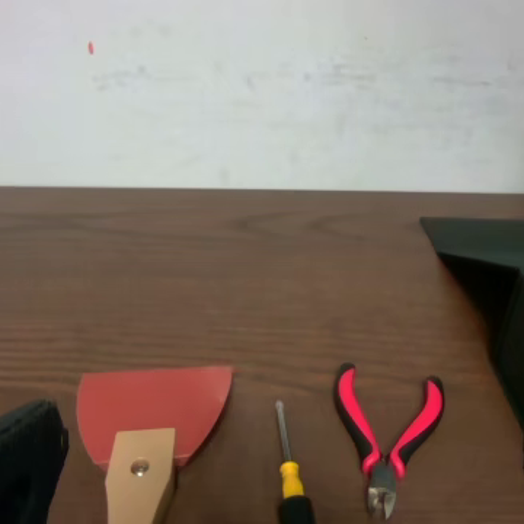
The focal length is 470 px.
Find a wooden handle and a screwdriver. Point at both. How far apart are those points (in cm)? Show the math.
Wooden handle: pixel (140, 470), depth ≈ 25.8 cm
Screwdriver: pixel (296, 501), depth ≈ 24.3 cm
Offset in the image plane ≈ 8.6 cm
Depth offset = 25.8 - 24.3 = 1.5 cm
Total distance = √(offset in the image plane² + depth offset²) = √(8.6² + 1.5²) = 8.7 cm
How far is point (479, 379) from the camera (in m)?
0.342
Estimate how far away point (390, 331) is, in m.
0.386
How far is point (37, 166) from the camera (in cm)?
63.9
